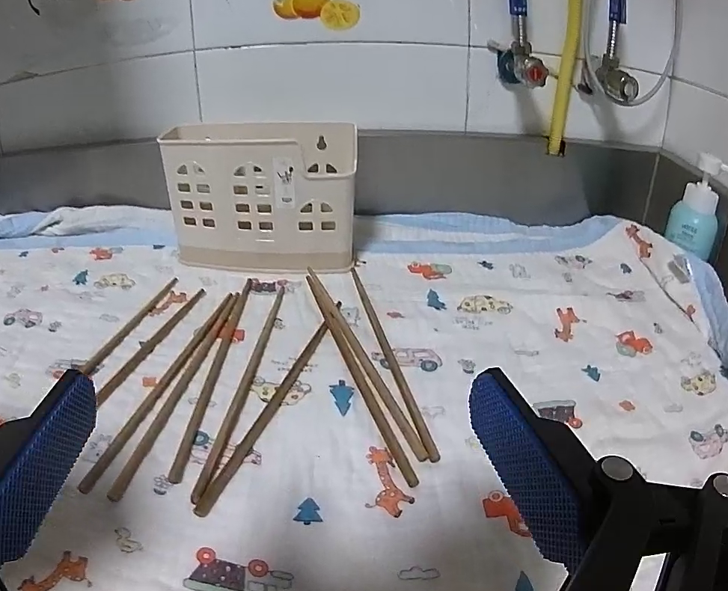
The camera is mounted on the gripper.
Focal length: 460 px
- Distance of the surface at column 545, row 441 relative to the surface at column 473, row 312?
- 0.349 m.
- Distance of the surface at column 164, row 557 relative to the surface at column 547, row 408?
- 0.281 m.
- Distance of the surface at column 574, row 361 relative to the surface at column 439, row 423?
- 0.142 m.
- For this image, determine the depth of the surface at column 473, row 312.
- 0.428 m.
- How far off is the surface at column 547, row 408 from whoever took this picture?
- 0.329 m.
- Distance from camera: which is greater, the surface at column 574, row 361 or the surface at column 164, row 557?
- The surface at column 574, row 361.
